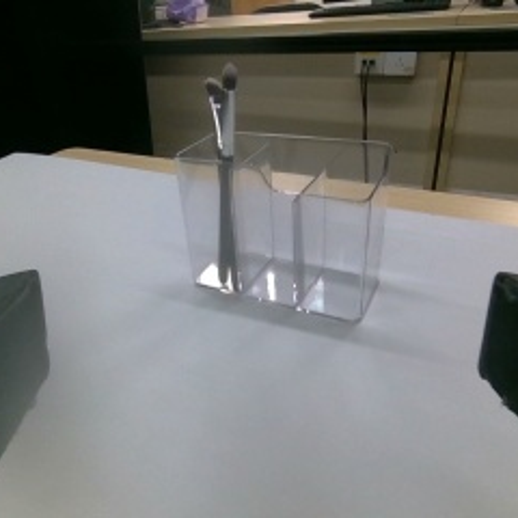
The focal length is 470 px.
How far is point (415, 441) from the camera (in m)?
0.220
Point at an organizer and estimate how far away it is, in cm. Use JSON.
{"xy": [309, 180], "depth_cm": 31.6}
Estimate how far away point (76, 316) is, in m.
0.331
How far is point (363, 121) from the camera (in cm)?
145.8
